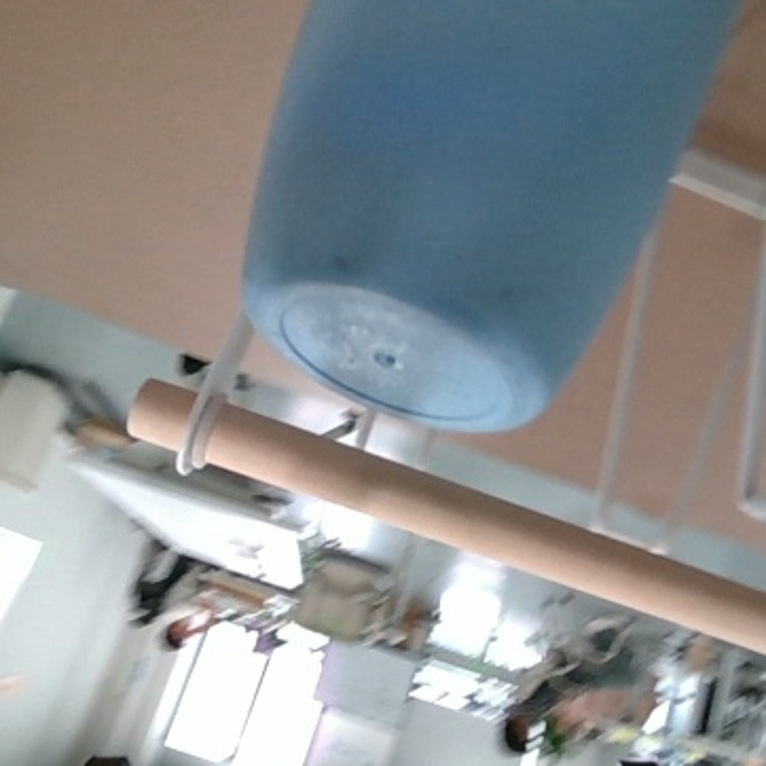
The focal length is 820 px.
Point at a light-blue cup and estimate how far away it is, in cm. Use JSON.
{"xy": [491, 104], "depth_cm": 12.3}
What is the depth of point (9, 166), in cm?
46.1
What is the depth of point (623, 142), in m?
0.132
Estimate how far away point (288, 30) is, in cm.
29.2
